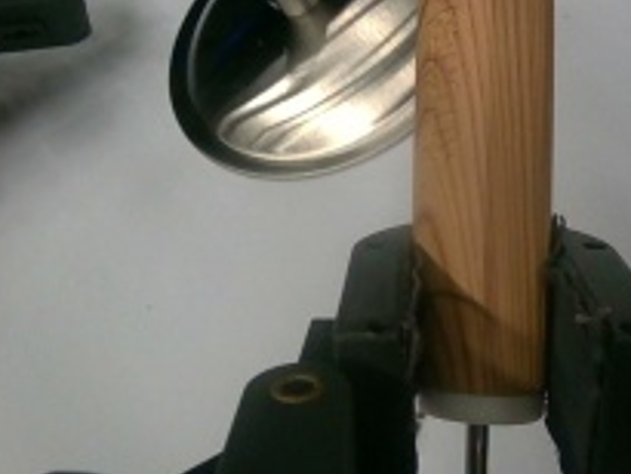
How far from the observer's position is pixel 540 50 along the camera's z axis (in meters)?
0.10

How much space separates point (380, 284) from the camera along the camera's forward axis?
0.09 metres

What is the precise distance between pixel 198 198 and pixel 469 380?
0.694ft

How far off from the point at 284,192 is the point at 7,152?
159 mm

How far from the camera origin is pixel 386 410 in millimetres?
76

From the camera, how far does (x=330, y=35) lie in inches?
11.32

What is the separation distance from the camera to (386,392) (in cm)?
7.6

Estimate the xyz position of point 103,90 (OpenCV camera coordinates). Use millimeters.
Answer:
(-100, -70, 342)

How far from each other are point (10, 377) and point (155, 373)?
7.0cm

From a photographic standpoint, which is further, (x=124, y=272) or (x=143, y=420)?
(x=124, y=272)

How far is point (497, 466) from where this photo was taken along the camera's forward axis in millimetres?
197

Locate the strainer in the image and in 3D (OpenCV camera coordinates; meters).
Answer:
[484, 118], at (0.025, -0.017, 0.096)

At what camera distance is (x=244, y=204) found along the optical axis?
0.28 m

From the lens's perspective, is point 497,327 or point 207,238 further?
point 207,238

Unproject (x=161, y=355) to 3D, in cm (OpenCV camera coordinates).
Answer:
(-5.7, 4.5, 26.5)

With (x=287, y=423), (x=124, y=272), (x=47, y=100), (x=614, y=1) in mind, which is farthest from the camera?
(x=47, y=100)

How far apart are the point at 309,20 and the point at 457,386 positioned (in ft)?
0.76

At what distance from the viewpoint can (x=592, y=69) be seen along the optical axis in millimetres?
237
